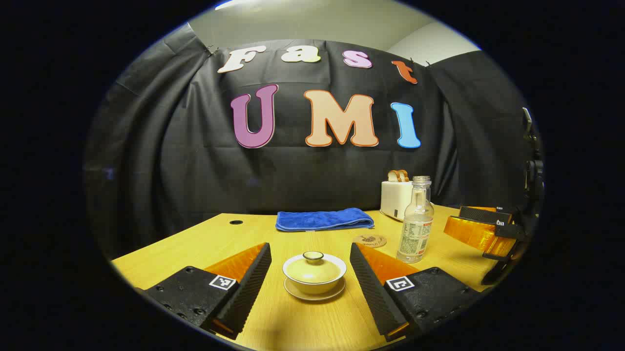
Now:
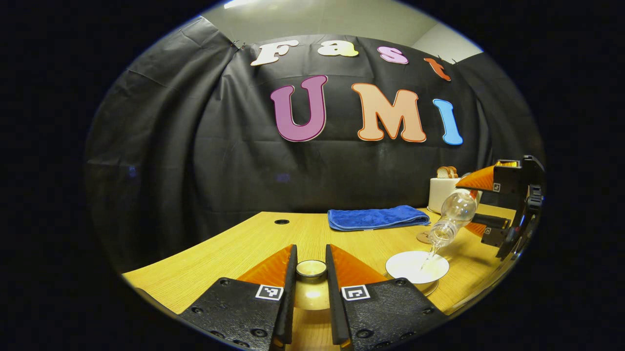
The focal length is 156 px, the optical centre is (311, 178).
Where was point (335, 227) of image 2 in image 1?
[279, 228]
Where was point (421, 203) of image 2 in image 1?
[374, 205]
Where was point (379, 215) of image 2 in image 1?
[322, 217]
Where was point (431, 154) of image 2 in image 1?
[384, 158]
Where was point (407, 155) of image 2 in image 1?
[358, 159]
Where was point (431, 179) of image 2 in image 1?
[382, 183]
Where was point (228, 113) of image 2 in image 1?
[192, 121]
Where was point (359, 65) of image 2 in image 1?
[318, 71]
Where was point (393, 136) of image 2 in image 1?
[342, 141]
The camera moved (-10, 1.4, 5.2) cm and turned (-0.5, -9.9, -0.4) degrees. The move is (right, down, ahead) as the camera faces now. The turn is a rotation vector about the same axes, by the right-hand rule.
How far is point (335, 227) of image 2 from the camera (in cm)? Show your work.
In image 1: (279, 228)
Lens distortion: too large to triangulate
Estimated depth ≈ 47.4 cm
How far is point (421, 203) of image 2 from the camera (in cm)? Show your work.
In image 1: (374, 205)
Lens distortion: too large to triangulate
Estimated depth ≈ 61.8 cm
